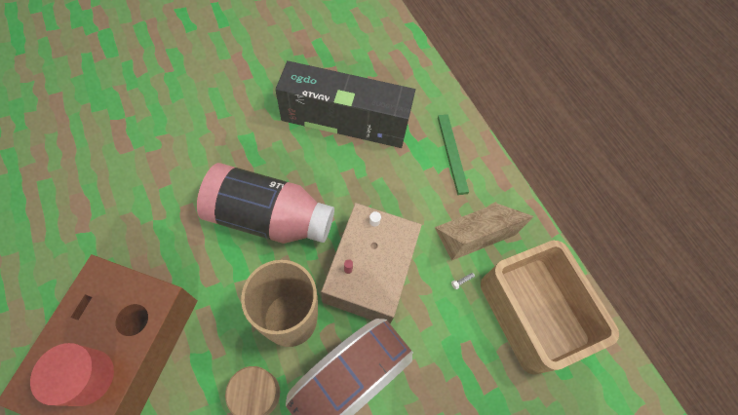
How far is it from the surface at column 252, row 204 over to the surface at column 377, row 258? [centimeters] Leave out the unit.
10.4
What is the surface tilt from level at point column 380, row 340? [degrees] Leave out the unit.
38
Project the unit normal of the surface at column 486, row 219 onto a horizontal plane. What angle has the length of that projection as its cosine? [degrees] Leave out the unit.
38
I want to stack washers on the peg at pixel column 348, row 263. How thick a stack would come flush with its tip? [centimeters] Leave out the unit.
1.5
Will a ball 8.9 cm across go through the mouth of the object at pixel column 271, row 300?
No.
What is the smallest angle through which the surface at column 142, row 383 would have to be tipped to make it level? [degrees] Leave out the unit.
90
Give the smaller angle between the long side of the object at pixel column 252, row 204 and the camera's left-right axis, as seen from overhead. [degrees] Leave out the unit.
16
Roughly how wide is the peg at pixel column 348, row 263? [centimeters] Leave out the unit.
0.6
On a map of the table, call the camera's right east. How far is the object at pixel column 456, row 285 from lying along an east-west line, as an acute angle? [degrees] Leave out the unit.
30
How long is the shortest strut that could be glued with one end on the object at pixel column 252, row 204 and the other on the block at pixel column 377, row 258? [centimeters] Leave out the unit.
1.4
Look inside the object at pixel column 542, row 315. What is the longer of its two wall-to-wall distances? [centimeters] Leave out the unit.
7.2
